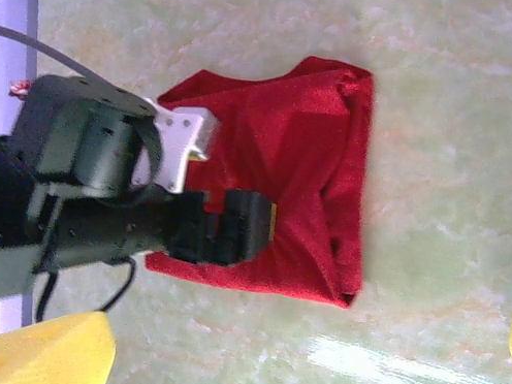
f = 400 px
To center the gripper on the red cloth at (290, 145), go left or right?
Left.
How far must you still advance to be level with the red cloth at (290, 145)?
Around 278 mm.
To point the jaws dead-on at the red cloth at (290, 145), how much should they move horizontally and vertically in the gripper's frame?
Left: 14 mm, down: 64 mm.
